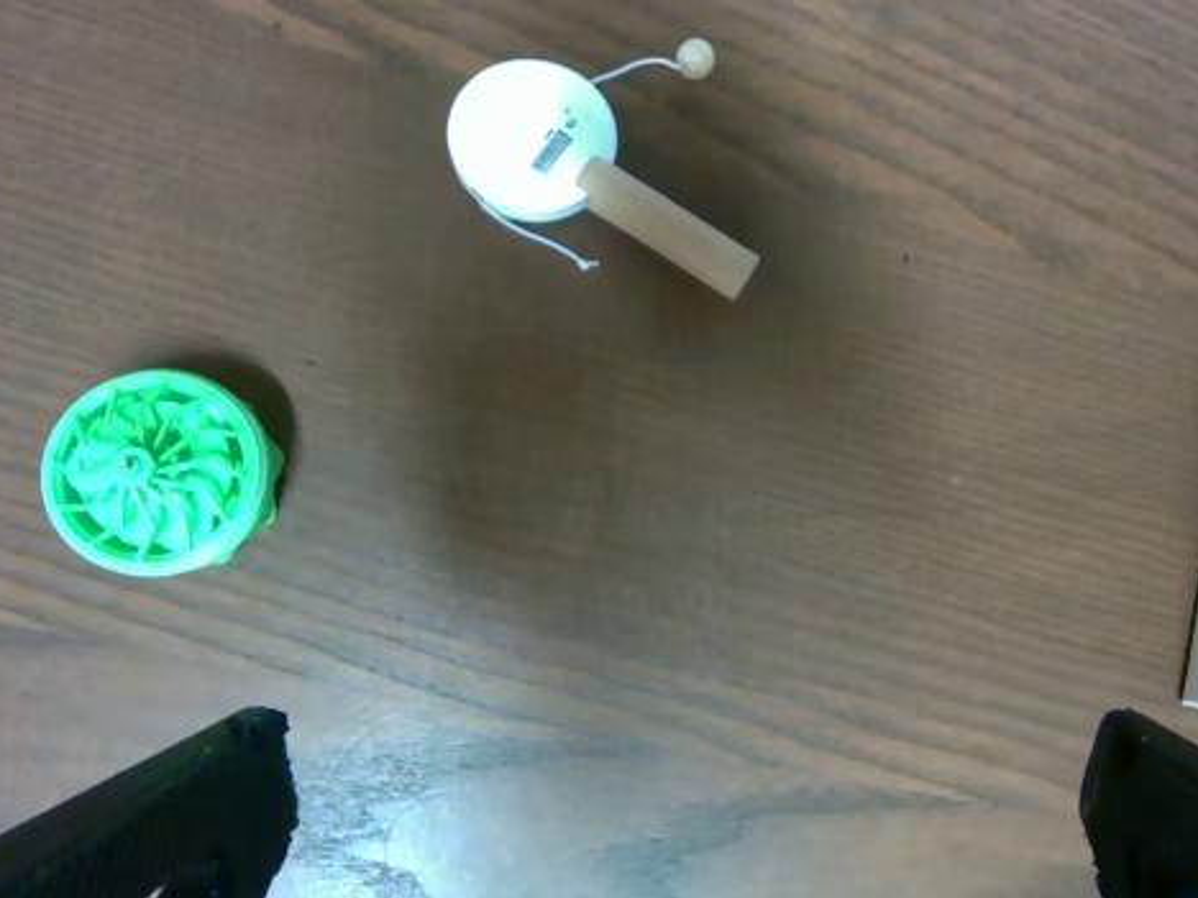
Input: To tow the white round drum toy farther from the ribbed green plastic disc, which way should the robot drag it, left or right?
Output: Right
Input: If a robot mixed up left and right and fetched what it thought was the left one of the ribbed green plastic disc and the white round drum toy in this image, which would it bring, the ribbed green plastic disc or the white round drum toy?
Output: The white round drum toy
